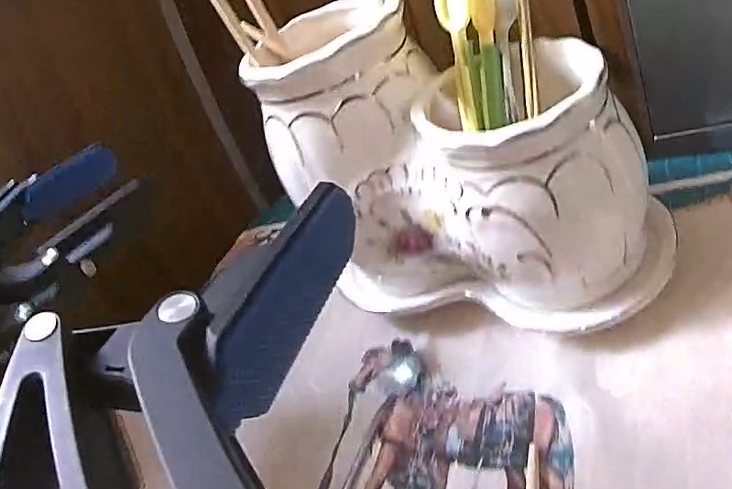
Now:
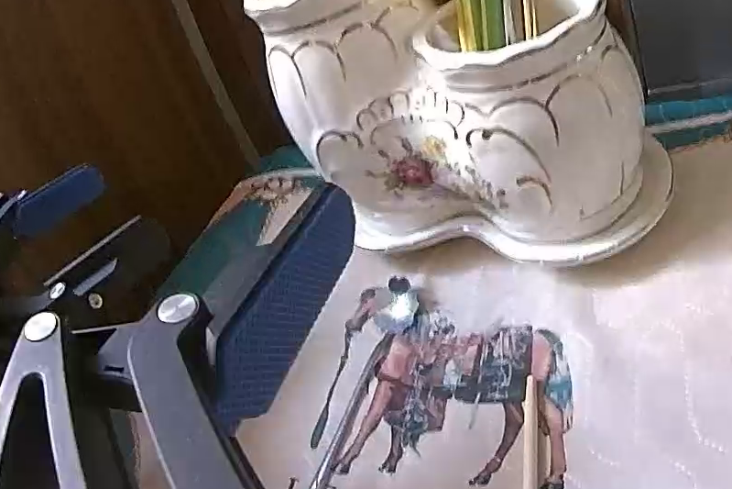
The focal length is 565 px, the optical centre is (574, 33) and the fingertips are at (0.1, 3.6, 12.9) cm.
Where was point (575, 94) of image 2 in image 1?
[576, 172]
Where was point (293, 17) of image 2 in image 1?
[289, 89]
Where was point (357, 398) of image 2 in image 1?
[361, 459]
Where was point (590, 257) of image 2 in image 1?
[592, 327]
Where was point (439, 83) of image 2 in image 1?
[437, 158]
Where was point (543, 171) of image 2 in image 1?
[544, 247]
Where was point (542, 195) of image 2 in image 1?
[544, 270]
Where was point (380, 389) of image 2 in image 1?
[384, 451]
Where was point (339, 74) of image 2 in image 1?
[336, 146]
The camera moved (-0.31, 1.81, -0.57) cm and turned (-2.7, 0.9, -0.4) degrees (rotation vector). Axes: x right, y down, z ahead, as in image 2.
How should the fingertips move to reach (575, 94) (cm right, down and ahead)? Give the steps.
In image 1: (576, 172)
Lens distortion: small
With the camera's turn undone = (576, 172) rotated by (2.7, -0.9, 0.4) degrees = (566, 144)
Parallax in y = 144 - 94 = 50 px
Pixels from centre = 144 - 33 = 111 px
Depth = (focal length * move down - pixels from centre * move ahead) / parallax = (565 * 1.81 - 111 * (-0.57)) / 50 = (1022.65 - (-63.27)) / 50 = 1085.92 / 50 = 21.7 cm
Right of the camera = (x - centre x) * depth / focal length = (575 - 574) * 21.7 / 565 = 0.0 cm
Down from the camera = (y - centre y) * depth / focal length = (94 - 33) * 21.7 / 565 = 2.3 cm
Offset = (right, down, depth) - fingertips = (0.0, 2.3, 21.7) - (0.1, 3.6, 12.9) = (-0.1, -1.3, 8.8) cm
Would closing now pinch that exact spot? no
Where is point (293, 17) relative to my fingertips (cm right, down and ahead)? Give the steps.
In image 1: (289, 89)
Lens distortion: too large to triangulate
Depth ~ 21.0 cm
Right of the camera ~ -11.5 cm
Down from the camera ~ -0.6 cm
Offset = (right, down, depth) - fingertips = (-11.5, -0.6, 21.0) - (0.1, 3.6, 12.9) = (-11.6, -4.2, 8.1) cm
Would closing now pinch that exact spot? no
